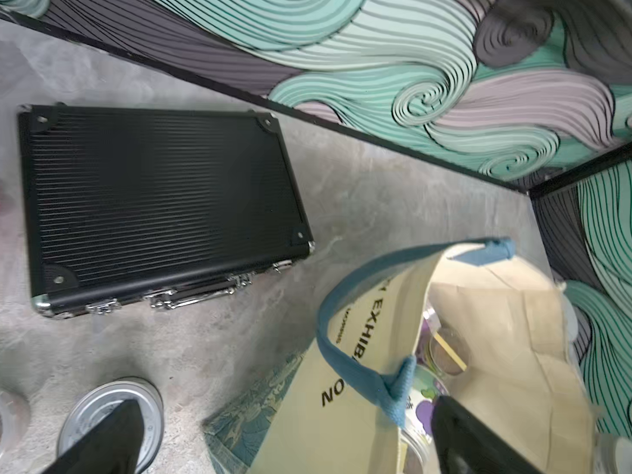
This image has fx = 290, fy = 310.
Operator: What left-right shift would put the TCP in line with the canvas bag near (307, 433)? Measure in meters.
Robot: I'd say 0.016 m right.
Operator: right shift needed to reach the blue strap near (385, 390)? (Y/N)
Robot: Y
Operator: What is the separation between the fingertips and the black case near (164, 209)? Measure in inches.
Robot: 10.7 in in a straight line.
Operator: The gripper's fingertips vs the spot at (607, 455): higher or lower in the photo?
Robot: In the photo, the gripper's fingertips appear higher than the spot at (607, 455).
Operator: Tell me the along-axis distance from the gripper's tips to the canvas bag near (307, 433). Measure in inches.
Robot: 3.0 in along the approach axis.
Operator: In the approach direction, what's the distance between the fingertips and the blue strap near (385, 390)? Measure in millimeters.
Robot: Looks like 52 mm.
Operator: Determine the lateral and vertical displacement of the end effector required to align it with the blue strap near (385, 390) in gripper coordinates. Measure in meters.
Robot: The in-plane displacement from the gripper axis to the blue strap near (385, 390) amounts to 0.057 m right and 0.060 m down.
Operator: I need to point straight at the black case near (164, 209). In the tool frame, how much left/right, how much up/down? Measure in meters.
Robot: It's 0.134 m left and 0.025 m down in the gripper's frame.
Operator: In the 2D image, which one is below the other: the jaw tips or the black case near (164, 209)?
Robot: In the 2D image, the jaw tips are below the black case near (164, 209).
